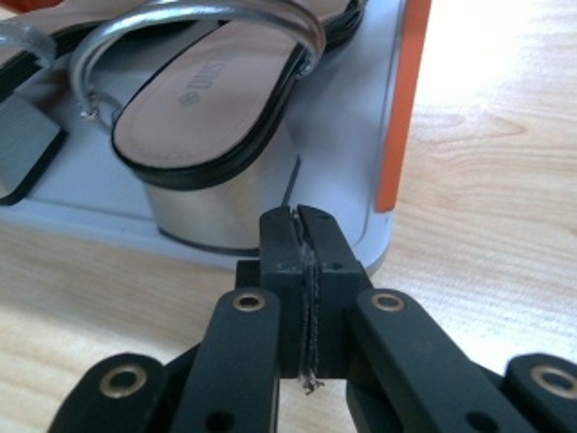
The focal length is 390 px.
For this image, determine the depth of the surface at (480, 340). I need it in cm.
Approximately 14.0 centimeters.

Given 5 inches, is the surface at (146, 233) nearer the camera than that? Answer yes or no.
no

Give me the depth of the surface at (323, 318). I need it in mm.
Depth: 74 millimeters.

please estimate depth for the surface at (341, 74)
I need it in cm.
20.1 centimeters, roughly.

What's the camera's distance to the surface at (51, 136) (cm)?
The camera is 18.8 centimeters from the surface at (51, 136).

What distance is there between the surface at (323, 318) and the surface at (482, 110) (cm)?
Somewhere around 16.0 centimeters.

